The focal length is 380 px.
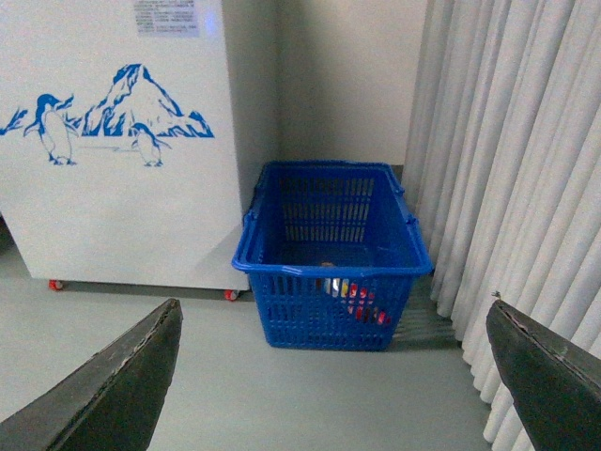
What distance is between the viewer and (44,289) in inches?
36.28

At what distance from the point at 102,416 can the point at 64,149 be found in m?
0.77

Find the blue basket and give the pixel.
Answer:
(333,269)

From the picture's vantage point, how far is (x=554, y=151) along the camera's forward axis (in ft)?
1.47

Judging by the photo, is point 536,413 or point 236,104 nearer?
point 536,413

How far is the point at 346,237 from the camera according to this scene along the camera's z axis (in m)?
1.04

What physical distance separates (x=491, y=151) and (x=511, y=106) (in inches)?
3.17

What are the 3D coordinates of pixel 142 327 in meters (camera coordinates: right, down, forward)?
(-0.037, 0.023, 0.086)

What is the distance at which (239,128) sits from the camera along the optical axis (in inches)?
27.24

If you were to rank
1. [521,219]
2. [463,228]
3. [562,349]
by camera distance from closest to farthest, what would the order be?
[562,349]
[521,219]
[463,228]

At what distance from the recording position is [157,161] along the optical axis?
2.289ft

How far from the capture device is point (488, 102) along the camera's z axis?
0.58 metres

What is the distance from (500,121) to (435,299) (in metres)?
0.46

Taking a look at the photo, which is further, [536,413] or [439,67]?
[439,67]

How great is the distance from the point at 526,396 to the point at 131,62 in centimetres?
68.5

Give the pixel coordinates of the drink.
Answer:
(357, 303)

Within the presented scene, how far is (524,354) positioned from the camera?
0.09m

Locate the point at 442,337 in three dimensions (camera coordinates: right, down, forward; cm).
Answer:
(31.0, 23.5, 81.3)

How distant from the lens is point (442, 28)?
0.75 meters
